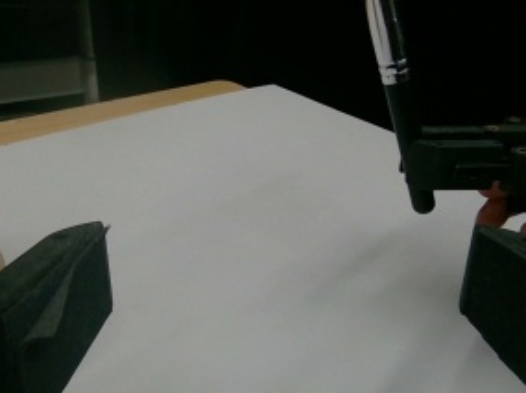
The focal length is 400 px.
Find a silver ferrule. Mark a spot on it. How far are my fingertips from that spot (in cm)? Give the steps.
Where the fingertips would meet: at (282, 248), depth ≈ 11.4 cm
Silver ferrule: at (390, 23), depth ≈ 16.7 cm
Forward = object depth - fingertip depth = 16.7 - 11.4 = 5.3 cm
Right of the fingertips ≈ 5.0 cm
Down from the fingertips ≈ -9.1 cm
Total distance = √(forward² + right² + down²) = √(5.3² + 5.0² + (-9.1)²) = 11.7 cm
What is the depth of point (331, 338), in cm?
23.6
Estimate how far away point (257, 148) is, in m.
0.432
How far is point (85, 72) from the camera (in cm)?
167.6
